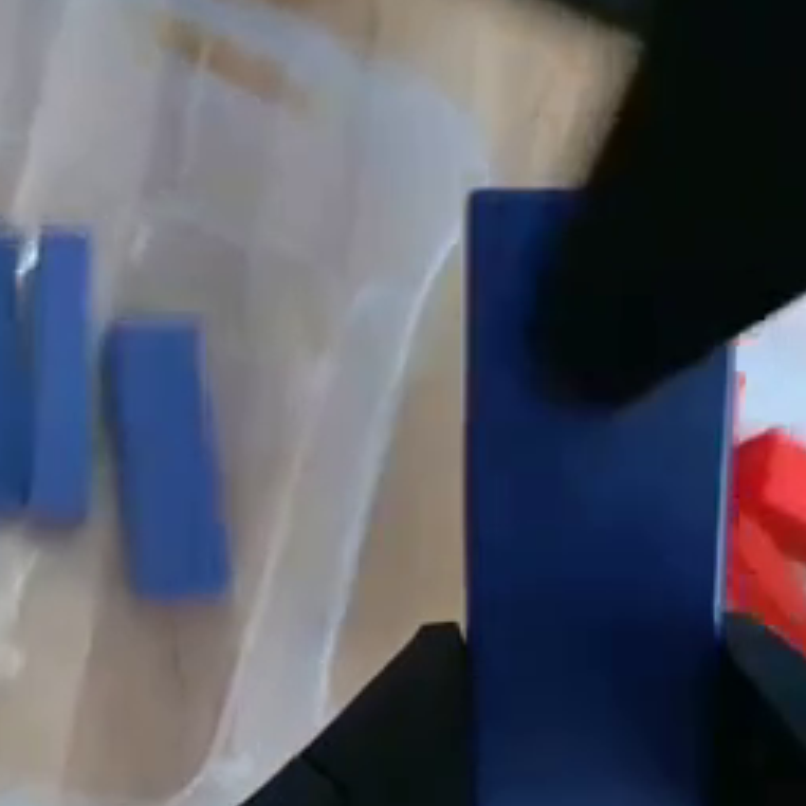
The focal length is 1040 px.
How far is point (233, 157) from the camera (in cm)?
32.7
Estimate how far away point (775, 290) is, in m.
0.07
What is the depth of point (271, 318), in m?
0.32
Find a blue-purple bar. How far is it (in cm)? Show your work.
Position in the image: (588, 677)
Edges: (468, 574), (721, 574)
Size in the image = 721 - 468 = 253 px
Actual size ≈ 2.3 cm
Depth = focal length * actual size / size in the image = 1040 * 2.3 / 253 = 9.5 cm
